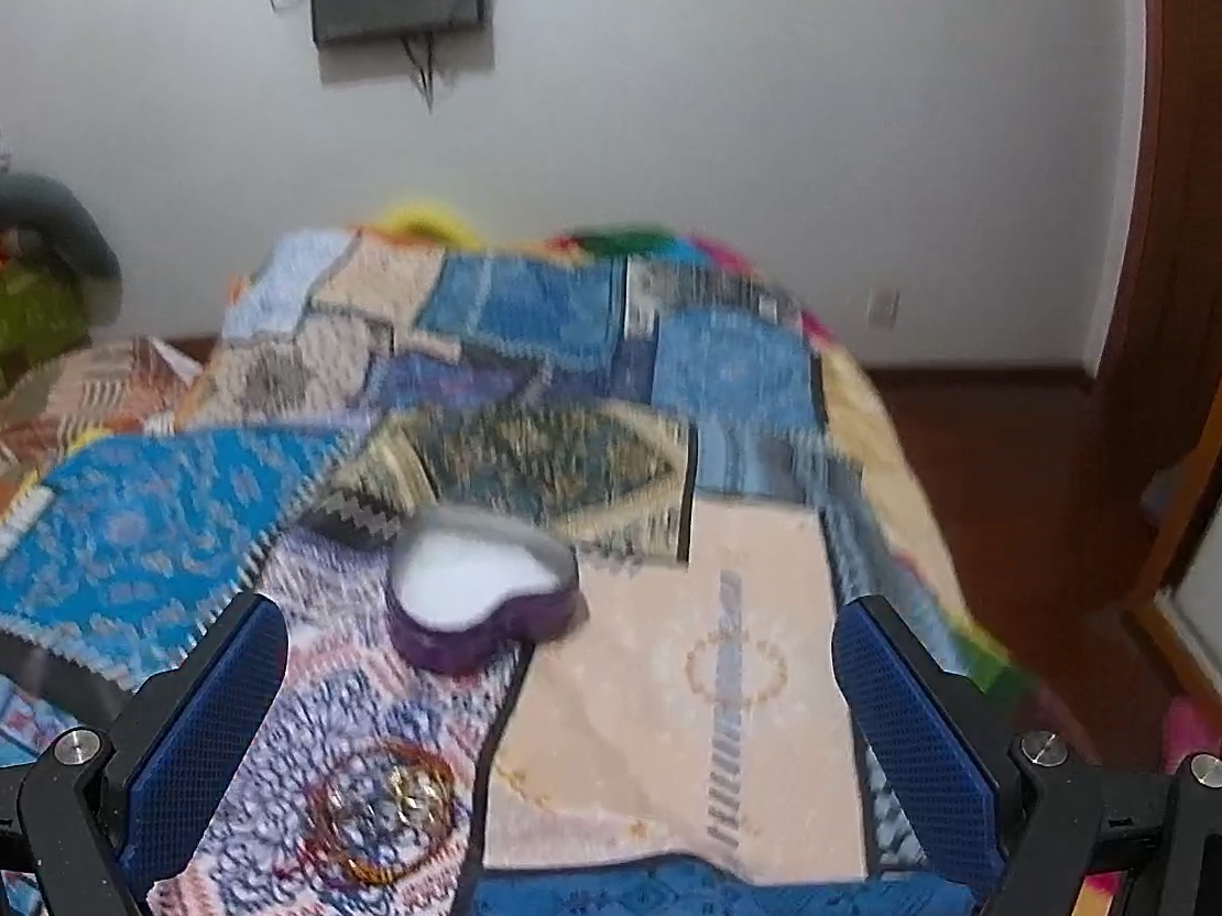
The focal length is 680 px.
The estimated width of the purple heart-shaped box at 473,581 is 9.6 centimetres.
The direct distance between the patchwork bedspread at 675,904 and the purple heart-shaped box at 473,581 works out to 19.9 centimetres.
The distance from the camera to the patchwork bedspread at 675,904 comes out to 17.5 centimetres.
